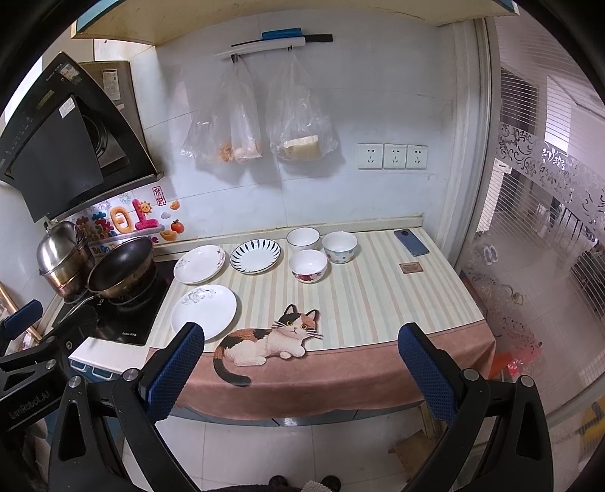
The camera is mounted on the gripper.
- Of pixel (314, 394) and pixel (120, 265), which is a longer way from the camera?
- pixel (120, 265)
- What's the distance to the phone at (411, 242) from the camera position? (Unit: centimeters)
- about 79.6 cm
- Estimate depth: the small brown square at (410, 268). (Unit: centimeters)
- about 70.0 cm
